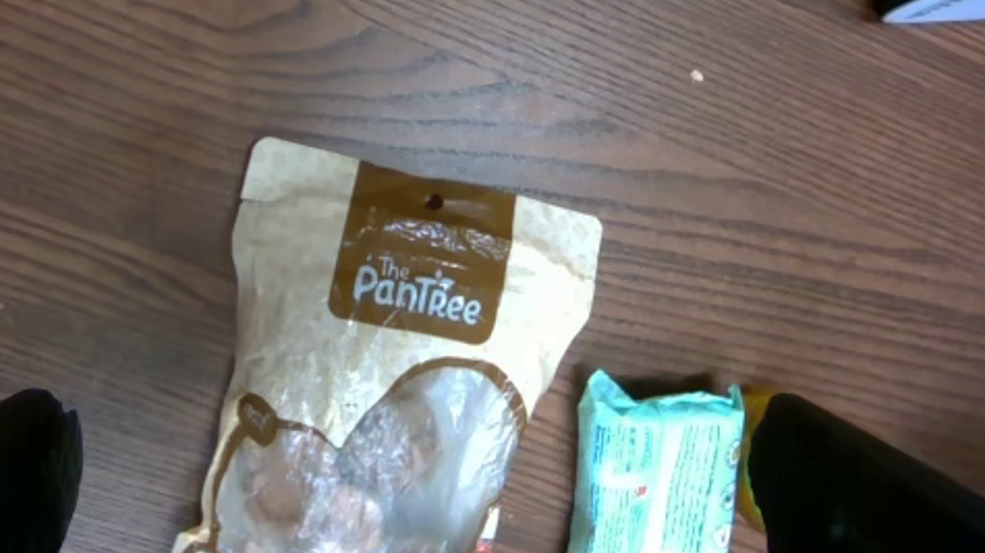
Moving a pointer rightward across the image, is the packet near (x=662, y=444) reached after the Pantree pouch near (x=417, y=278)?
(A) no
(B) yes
(B) yes
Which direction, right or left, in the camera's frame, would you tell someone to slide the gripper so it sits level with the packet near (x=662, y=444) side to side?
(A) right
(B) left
(A) right
